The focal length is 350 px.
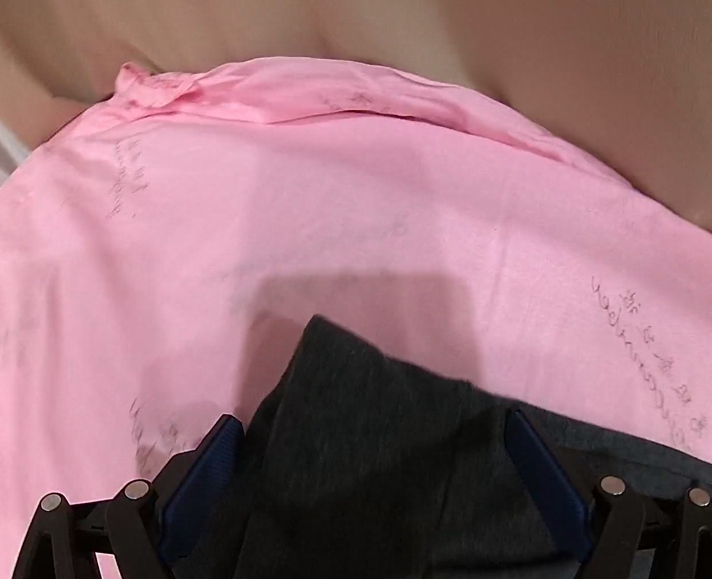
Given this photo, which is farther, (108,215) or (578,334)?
(108,215)

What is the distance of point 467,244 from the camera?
0.456 feet

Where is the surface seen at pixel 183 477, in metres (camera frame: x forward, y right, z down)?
(0.072, -0.045, 0.047)

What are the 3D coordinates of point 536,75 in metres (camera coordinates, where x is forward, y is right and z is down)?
(0.132, 0.086, -0.108)

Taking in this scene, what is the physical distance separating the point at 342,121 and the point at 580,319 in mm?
162

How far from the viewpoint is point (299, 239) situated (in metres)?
0.144

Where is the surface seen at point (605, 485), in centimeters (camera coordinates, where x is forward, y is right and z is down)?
(5.9, 6.1, 4.6)

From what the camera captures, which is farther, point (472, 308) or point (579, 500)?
point (472, 308)

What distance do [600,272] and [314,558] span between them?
6.22 inches

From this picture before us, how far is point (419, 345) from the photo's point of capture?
4.62 inches

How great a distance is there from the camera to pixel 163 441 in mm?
100

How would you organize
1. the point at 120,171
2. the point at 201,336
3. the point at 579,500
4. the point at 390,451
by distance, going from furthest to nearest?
the point at 120,171 → the point at 201,336 → the point at 390,451 → the point at 579,500

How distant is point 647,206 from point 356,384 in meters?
0.169

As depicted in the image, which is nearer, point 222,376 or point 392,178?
point 222,376

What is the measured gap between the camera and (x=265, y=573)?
77mm

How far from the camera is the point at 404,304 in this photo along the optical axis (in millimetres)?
126

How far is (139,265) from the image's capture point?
141 mm

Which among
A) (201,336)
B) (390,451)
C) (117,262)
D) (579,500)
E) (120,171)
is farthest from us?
(120,171)

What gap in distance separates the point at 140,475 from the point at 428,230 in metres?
0.147

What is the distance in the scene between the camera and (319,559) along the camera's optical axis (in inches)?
3.17

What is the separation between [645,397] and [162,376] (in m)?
0.188

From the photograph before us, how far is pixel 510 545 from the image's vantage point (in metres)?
0.081
